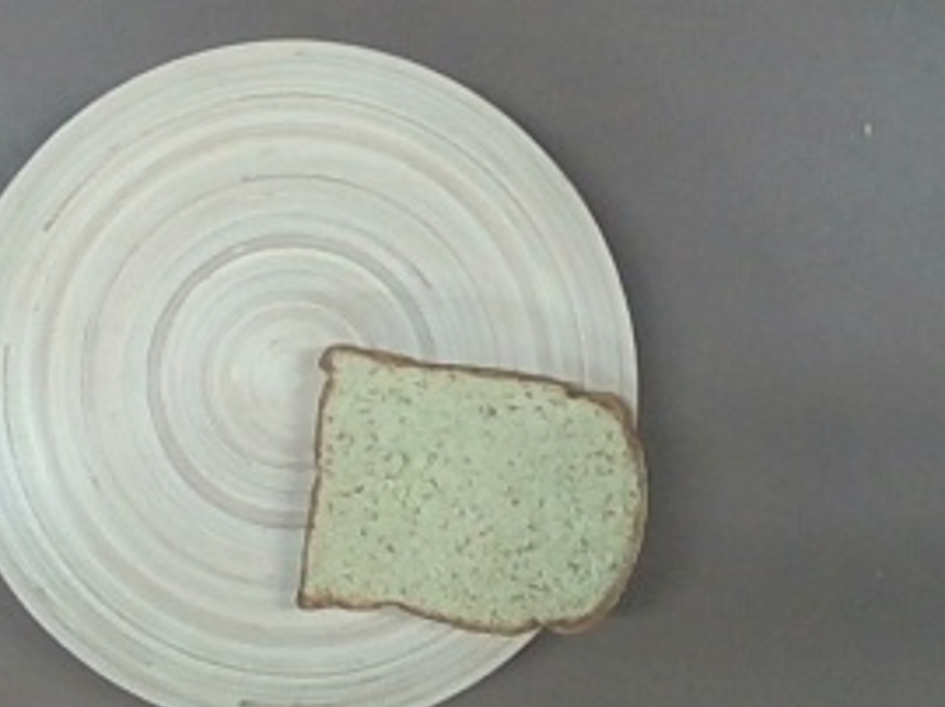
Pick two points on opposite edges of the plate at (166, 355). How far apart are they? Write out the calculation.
Physical span ≈ 30.6 cm
Edge pixels: (136, 698), (416, 68)
Span in pixels = √((416 − 136)² + (698 − 68)²) = 689 px
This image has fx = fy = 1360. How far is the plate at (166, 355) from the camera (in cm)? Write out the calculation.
Depth = focal length × physical span ÷ span in pixels = 1360 × 30.6 ÷ 689 = 60.4 cm
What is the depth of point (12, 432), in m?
0.60
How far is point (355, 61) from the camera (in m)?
0.59
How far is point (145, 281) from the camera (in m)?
0.61
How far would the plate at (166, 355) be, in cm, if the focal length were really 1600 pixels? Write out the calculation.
Depth = focal length × physical span ÷ span in pixels = 1600 × 30.6 ÷ 689 = 71.1 cm
